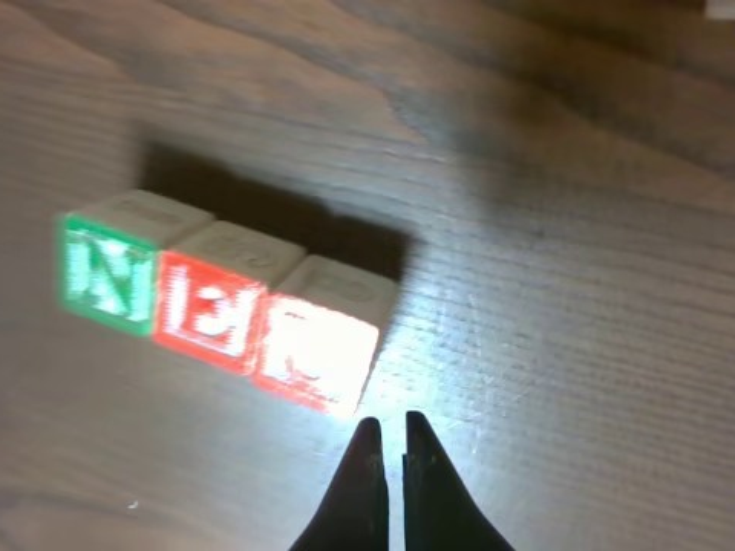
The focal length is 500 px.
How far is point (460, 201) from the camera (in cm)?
13.7
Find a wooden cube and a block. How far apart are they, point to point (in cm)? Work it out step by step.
Wooden cube: pixel (329, 308), depth ~ 12.4 cm
Block: pixel (118, 230), depth ~ 13.0 cm
Gap in the image plane ~ 6.0 cm
Depth gap = 13.0 - 12.4 = 0.6 cm
Straight-line distance = sqrt(gap in the image plane**2 + depth gap**2) = sqrt(6.0**2 + 0.6**2) = 6.0 cm
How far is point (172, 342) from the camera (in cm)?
13.8
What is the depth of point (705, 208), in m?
0.124
